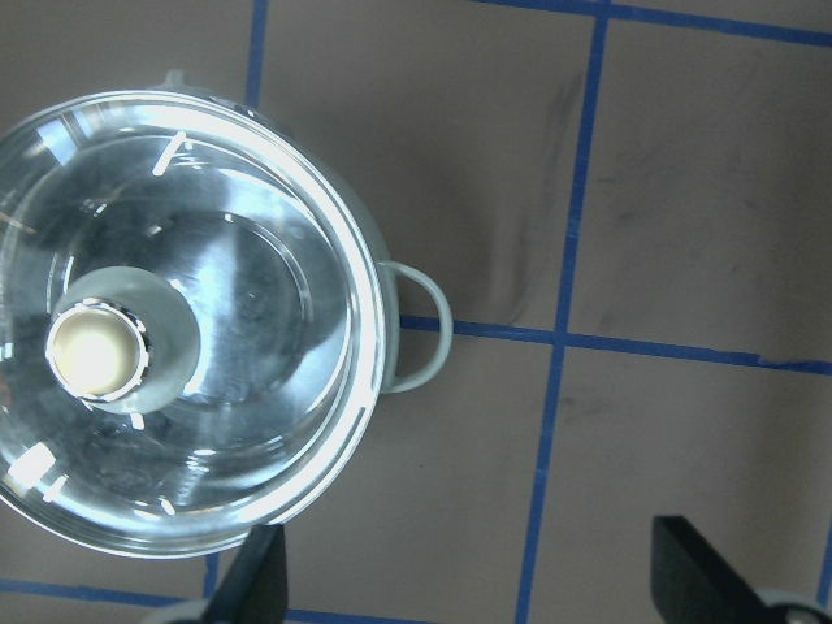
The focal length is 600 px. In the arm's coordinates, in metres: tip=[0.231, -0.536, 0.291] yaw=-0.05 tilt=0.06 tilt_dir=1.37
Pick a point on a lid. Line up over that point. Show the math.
Lid: at (243, 267)
Where the gripper would land: (433, 377)
Offset right in the picture ≈ -0.124 m
Offset up in the picture ≈ 0.082 m
Picture right, in the arm's axes = (cos(yaw), sin(yaw)) = (cos(-0.05), sin(-0.05)) = (0.999, -0.050)
Picture up, in the arm's axes = (-sin(yaw), cos(yaw)) = (0.050, 0.999)
Move = offset right × picture right + offset up × picture up = -0.124 × (0.999, -0.050) + 0.082 × (0.050, 0.999) = (-0.120, 0.088) m
New position = tip + move = (0.231, -0.536) + (-0.120, 0.088) = (0.111, -0.448) m
Distance to move = √((-0.120)² + 0.088²) = 0.149 m
Lined up before the move (within 0.02 m)? 0.149 ≥ 0.02, so no
